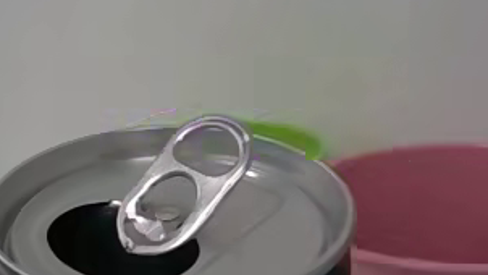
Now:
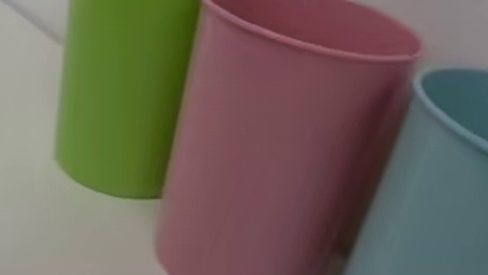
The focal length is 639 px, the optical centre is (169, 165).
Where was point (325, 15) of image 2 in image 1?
[430, 185]
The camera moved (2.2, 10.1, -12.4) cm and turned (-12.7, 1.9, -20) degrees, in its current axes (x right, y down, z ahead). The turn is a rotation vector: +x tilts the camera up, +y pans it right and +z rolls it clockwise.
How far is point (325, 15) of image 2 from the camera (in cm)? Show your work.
Same point in image 1: (430, 185)
Lens distortion: small
With the camera's turn undone = (430, 185) rotated by (12.7, -1.9, 20) degrees = (409, 130)
Disparity in y = 130 - 15 = 115 px
Pixels from centre = 130 - 165 = -35 px
Depth = (focal length * move down - pixels from centre * move ahead) / disparity = (639 * 10.1 - (-35) * (-12.4)) / 115 = (6453.9 - 434) / 115 = 6019.9 / 115 = 52.3 cm
